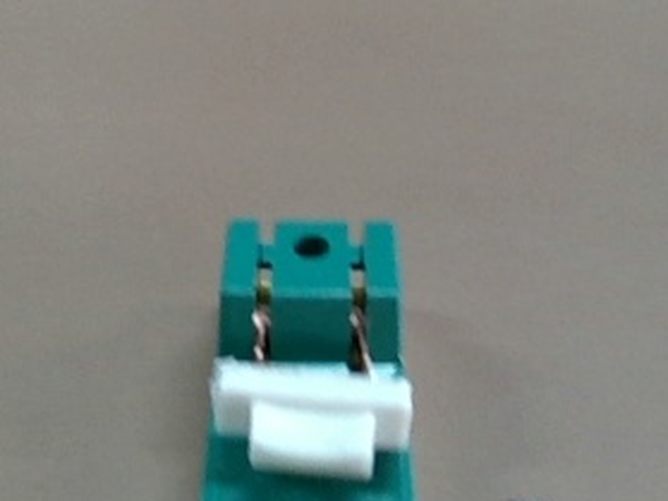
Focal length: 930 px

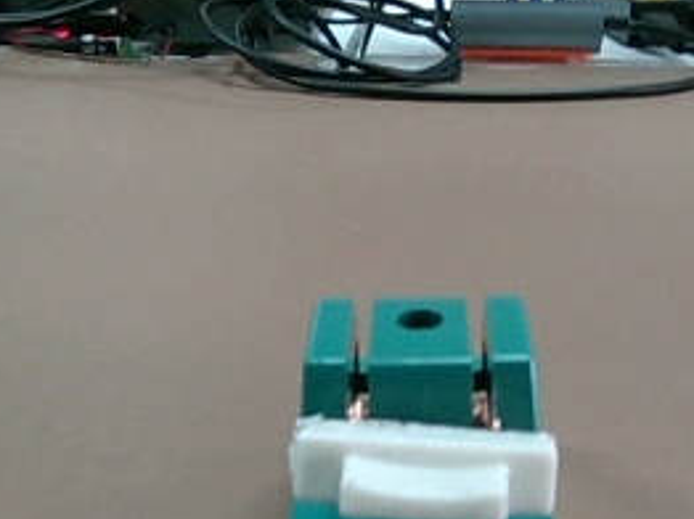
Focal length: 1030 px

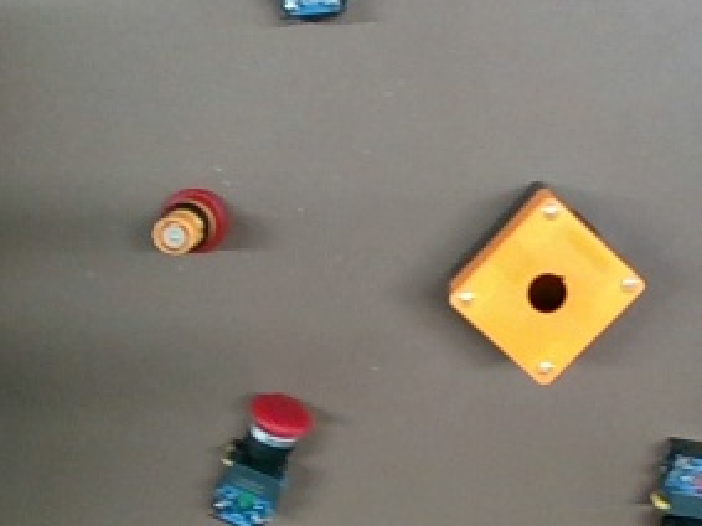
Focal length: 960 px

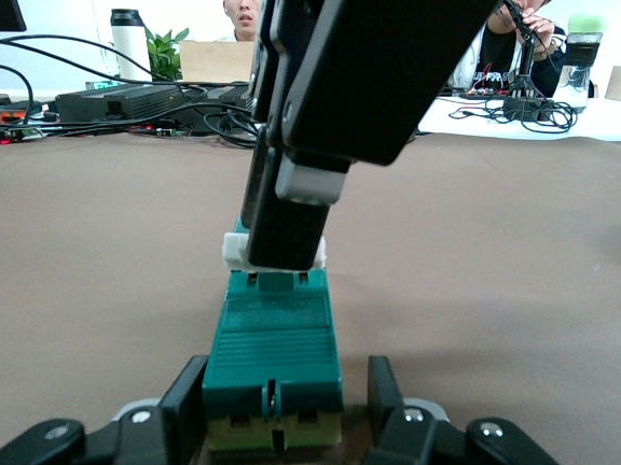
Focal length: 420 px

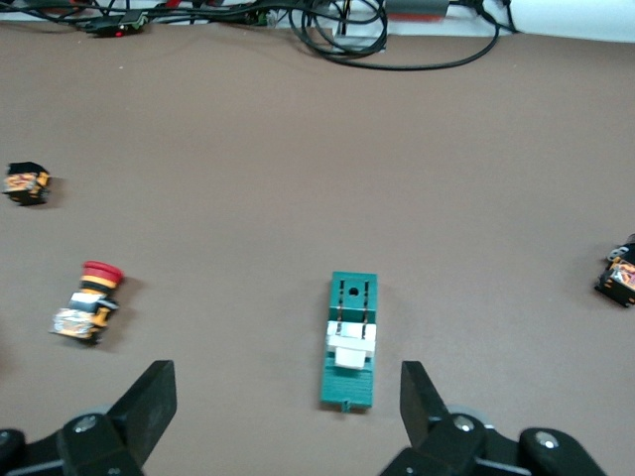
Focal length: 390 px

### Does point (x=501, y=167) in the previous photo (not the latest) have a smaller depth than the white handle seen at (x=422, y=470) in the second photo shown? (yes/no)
No.

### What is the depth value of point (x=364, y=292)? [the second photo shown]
31.9cm.

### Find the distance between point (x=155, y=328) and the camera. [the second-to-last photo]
20.2cm.

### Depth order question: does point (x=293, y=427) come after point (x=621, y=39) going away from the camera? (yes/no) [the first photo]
No.

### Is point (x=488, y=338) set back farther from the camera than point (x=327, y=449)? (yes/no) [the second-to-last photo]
Yes.

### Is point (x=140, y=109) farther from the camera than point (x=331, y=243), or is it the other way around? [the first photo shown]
Point (x=140, y=109).

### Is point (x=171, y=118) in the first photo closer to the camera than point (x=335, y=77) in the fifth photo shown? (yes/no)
Yes.

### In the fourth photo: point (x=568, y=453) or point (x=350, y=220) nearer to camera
Point (x=568, y=453).

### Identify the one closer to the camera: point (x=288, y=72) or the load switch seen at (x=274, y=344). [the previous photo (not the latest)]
Point (x=288, y=72).

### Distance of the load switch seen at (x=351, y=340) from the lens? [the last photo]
31.3cm.

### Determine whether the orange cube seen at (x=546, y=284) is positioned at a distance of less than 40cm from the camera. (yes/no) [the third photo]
No.

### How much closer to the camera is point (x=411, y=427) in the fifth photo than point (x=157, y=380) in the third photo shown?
46.9cm.

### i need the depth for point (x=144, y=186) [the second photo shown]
42.1cm.

